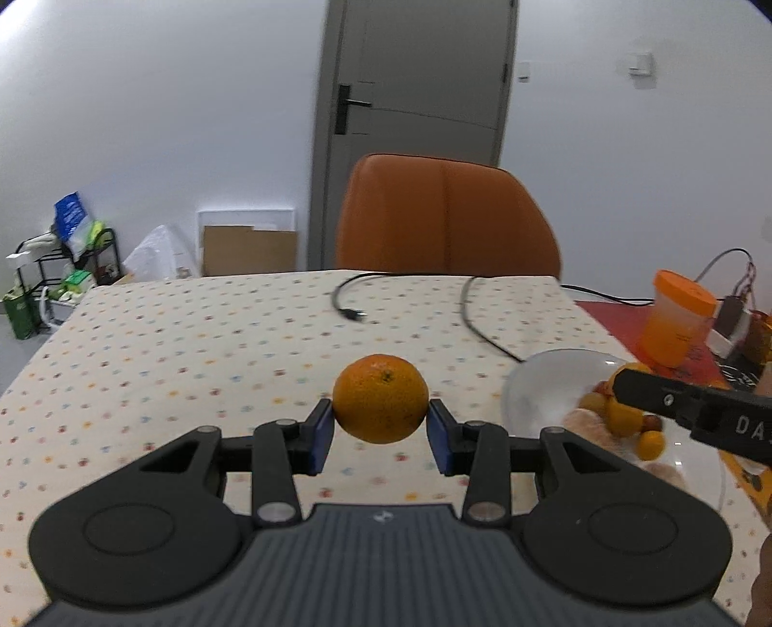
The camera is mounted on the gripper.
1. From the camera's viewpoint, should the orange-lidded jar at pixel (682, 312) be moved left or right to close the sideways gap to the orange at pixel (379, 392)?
left
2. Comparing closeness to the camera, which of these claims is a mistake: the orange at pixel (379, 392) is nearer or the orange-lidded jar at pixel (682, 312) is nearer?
the orange-lidded jar is nearer
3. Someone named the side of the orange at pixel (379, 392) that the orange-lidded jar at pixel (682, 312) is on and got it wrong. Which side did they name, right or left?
left
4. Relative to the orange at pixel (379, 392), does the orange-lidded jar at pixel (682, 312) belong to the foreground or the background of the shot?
the background
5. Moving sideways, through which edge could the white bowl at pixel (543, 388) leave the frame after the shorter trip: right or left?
right
